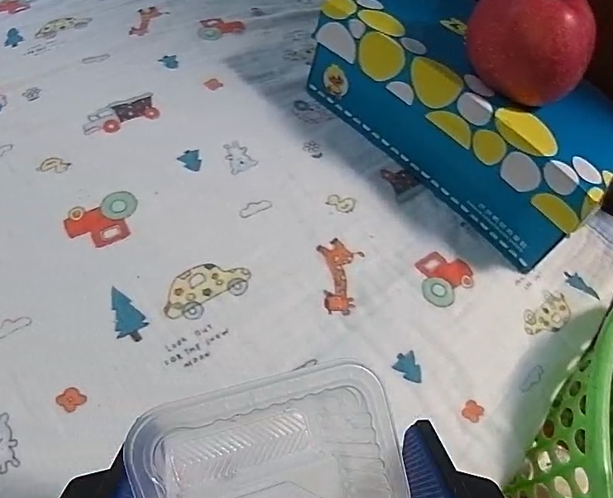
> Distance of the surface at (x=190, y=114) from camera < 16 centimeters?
no
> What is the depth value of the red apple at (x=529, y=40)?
The depth is 25.7 centimeters.
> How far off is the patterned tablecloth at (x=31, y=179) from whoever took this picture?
27.7 centimeters or so.
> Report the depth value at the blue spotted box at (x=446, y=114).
About 30.4 centimeters.
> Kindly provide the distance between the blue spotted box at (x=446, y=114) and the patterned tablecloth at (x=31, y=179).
Close to 25.7 centimeters.
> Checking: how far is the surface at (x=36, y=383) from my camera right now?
About 21.1 centimeters.
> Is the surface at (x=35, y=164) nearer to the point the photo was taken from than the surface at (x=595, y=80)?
yes
